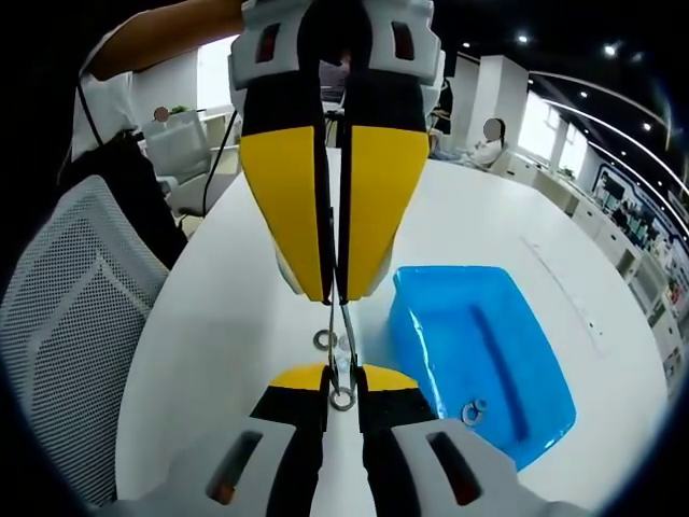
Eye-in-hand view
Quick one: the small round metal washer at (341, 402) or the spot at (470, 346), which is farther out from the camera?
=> the spot at (470, 346)
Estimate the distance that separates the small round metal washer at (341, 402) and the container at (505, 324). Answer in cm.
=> 16.0 cm
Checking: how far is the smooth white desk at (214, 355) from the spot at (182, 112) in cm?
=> 166.8 cm
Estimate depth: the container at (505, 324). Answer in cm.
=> 17.0 cm
